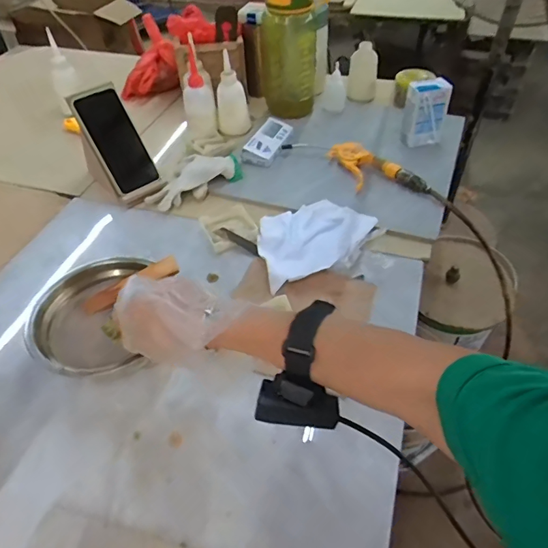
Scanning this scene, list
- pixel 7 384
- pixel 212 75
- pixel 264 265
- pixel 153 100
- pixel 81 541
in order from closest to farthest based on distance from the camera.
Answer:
1. pixel 81 541
2. pixel 7 384
3. pixel 264 265
4. pixel 212 75
5. pixel 153 100

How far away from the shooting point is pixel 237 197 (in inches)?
30.96

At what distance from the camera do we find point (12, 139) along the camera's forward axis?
102.3cm

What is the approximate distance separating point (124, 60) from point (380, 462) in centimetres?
106.3

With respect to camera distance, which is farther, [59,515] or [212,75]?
[212,75]

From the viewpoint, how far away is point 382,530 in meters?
0.41

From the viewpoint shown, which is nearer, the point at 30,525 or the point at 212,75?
the point at 30,525

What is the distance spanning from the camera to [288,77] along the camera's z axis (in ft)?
3.03

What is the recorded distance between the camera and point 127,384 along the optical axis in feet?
1.74

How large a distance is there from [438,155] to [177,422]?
0.72 meters

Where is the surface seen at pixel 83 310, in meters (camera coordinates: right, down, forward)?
(-0.234, 0.044, 0.552)

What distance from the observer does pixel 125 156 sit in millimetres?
784

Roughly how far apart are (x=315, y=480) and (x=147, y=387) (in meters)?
0.22

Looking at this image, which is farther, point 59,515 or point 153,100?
point 153,100

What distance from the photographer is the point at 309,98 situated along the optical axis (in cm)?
95.0

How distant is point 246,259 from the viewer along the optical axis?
0.66 m

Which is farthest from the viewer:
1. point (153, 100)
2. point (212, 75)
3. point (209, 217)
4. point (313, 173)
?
point (153, 100)

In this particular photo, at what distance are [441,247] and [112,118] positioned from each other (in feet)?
2.91

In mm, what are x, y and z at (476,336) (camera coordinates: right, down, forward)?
(554, 171, 1231)

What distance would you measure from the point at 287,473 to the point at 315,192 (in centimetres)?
50.2

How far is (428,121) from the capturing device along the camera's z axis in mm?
840

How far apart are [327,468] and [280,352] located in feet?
0.53

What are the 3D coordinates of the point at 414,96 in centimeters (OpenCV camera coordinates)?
(24.9, -31.5, 79.7)
